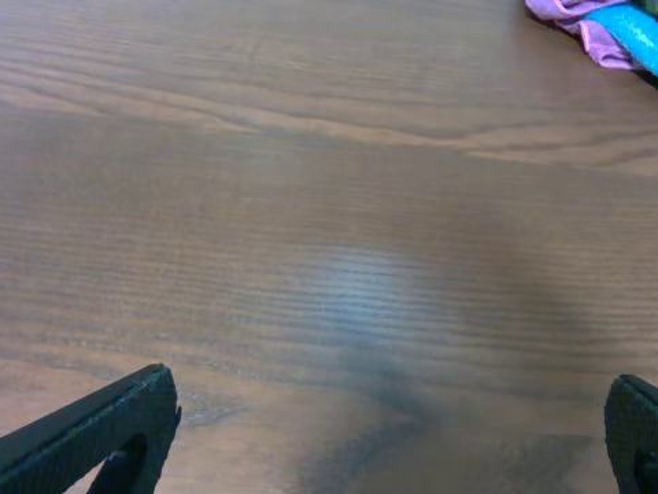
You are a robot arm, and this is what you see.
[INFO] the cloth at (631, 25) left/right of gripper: right
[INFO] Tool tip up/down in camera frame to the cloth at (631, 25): up
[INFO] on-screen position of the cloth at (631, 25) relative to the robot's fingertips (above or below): above
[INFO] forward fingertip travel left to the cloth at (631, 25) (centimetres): 35
